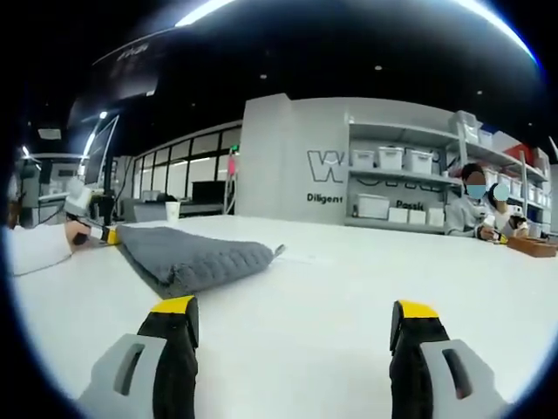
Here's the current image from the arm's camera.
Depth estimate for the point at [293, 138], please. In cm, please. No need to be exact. 264
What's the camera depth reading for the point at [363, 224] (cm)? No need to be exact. 208
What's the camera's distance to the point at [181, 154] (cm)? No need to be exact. 412
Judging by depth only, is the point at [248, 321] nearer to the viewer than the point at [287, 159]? yes
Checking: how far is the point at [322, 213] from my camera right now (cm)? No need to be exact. 262
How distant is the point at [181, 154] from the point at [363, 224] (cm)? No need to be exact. 462
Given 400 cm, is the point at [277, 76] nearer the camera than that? yes
